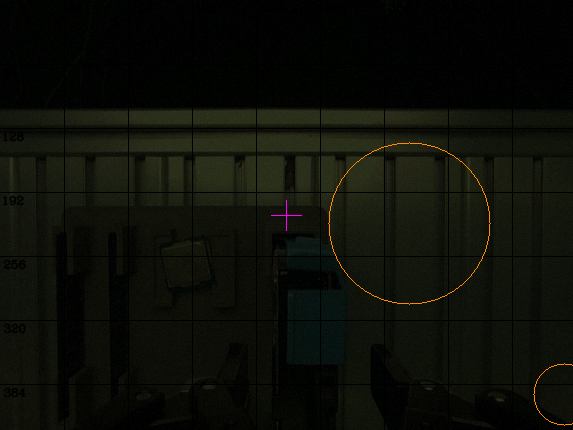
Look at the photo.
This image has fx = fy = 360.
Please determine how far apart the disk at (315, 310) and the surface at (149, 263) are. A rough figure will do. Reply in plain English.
Straight-line distance, the disk at (315, 310) to the surface at (149, 263): 19 cm.
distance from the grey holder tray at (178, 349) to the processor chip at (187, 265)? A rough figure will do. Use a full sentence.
The distance of the grey holder tray at (178, 349) from the processor chip at (187, 265) is about 7 cm.
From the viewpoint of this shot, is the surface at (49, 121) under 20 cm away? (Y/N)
N.
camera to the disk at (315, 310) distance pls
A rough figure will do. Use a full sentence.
In this image, the depth of the disk at (315, 310) is roughly 12 cm.
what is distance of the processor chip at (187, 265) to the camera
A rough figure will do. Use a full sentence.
Seen from the camera, the processor chip at (187, 265) lies at a depth of 26 cm.
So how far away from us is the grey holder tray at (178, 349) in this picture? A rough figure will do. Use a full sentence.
From where the picture was taken, the grey holder tray at (178, 349) is about 28 cm away.
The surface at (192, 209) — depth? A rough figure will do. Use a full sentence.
In this image, the depth of the surface at (192, 209) is roughly 27 cm.
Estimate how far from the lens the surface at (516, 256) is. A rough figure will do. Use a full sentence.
Along the camera's viewing axis, the surface at (516, 256) is 28 cm out.
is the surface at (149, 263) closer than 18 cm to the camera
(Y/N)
N.
